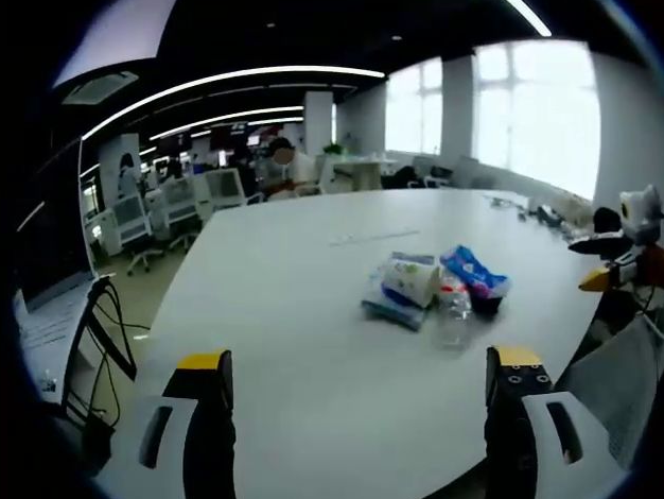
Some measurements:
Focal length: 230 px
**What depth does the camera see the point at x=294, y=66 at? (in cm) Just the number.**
294.8

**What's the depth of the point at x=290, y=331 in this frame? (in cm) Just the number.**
33.6

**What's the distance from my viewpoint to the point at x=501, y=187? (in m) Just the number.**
2.065

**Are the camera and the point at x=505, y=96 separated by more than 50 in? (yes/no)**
Yes

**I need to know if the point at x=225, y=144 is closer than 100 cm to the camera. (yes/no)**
No

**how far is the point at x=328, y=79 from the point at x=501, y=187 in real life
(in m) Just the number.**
4.516

